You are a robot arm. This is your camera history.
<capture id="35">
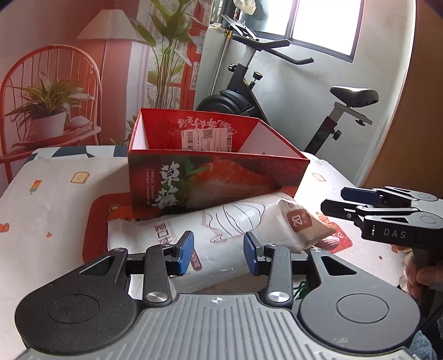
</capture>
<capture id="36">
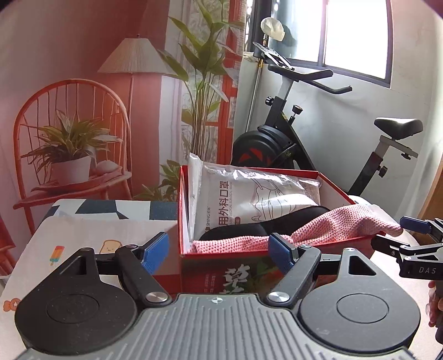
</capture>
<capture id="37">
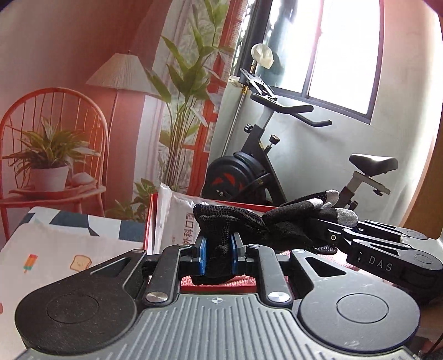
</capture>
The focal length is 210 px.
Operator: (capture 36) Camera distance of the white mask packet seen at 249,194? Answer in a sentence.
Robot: It's about 14.5 inches away.
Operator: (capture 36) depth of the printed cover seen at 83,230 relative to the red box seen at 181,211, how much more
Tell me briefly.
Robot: Around 4.0 inches deeper.
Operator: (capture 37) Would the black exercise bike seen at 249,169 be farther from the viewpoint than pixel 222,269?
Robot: yep
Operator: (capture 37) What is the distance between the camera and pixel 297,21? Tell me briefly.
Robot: Looks like 47.2 inches.
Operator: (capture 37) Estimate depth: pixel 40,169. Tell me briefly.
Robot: 18.6 inches from the camera.
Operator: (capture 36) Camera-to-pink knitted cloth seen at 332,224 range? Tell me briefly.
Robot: About 10.0 inches from the camera.
